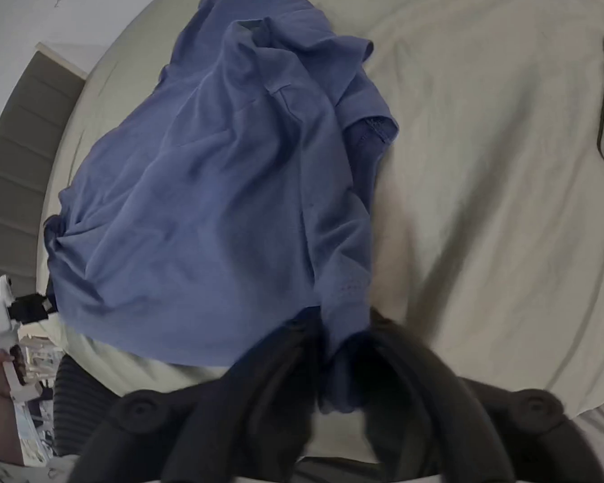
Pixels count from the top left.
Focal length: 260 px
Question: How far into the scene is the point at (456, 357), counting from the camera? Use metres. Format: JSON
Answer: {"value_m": 0.10}

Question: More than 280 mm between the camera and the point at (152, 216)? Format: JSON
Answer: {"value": false}

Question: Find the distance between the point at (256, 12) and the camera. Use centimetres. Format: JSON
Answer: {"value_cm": 19}

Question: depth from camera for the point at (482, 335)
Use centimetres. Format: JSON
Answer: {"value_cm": 10}

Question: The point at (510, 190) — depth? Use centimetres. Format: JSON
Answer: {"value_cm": 10}

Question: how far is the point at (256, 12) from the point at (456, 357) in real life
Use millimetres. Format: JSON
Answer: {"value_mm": 336}

